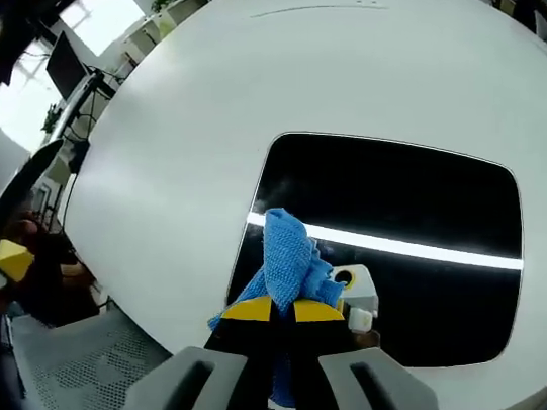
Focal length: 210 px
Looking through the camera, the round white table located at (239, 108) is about 21.4 cm away.
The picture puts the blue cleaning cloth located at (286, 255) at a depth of 10.7 cm.
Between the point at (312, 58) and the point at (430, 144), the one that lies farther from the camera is the point at (312, 58).
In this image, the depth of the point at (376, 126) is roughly 15.6 cm.
